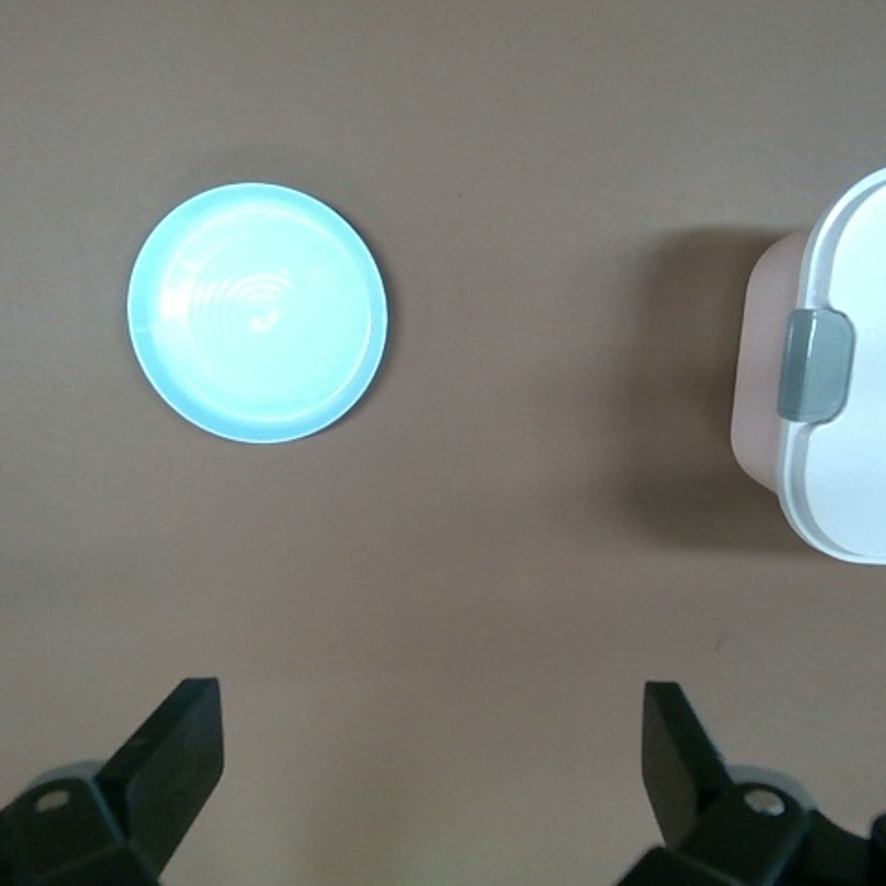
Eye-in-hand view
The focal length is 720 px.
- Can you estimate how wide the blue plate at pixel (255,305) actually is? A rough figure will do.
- Looks like 19 cm.
